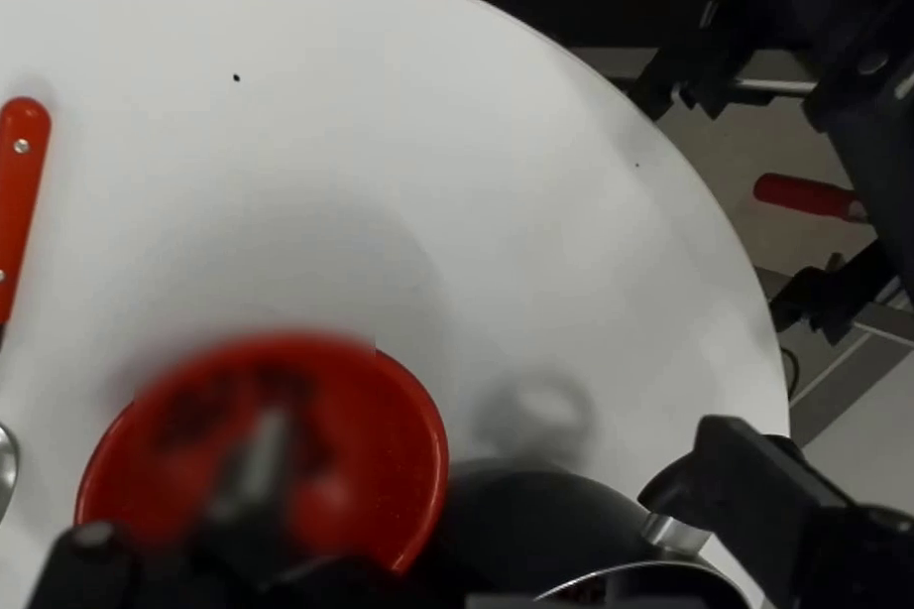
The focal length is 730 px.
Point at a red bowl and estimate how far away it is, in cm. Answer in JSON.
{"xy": [368, 462], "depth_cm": 37.1}
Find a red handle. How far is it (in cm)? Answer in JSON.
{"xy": [24, 117], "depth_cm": 26.2}
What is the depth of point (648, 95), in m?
0.353
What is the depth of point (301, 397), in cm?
34.4
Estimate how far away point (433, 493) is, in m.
0.358
